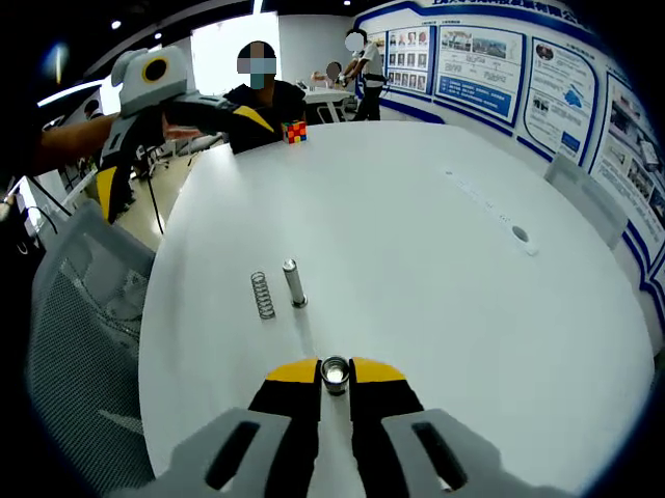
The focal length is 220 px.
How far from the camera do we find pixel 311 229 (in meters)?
0.290

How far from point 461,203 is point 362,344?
310mm

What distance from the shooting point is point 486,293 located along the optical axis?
0.707 feet

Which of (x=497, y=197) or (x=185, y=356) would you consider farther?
(x=497, y=197)

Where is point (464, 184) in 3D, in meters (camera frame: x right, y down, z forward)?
(0.276, -0.156, 0.395)

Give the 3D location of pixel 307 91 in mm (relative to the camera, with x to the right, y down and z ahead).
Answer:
(-329, -1849, 1935)

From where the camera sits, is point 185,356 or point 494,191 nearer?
point 185,356

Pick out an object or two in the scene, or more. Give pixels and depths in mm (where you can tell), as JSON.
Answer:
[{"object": "ring", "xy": [335, 371]}, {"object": "coloured cube", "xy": [296, 131], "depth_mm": 527}, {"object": "grey mesh chair", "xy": [73, 343]}]

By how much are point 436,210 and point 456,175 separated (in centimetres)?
18.2

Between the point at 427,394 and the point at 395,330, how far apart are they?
0.070 metres

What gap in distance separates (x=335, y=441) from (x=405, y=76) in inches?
143.02

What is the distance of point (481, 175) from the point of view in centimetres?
43.8

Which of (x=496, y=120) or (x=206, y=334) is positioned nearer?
(x=206, y=334)

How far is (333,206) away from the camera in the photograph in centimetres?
32.6

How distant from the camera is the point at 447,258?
253 millimetres

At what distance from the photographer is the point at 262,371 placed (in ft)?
0.544

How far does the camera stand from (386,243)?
0.272 metres

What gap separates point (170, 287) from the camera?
0.223 meters
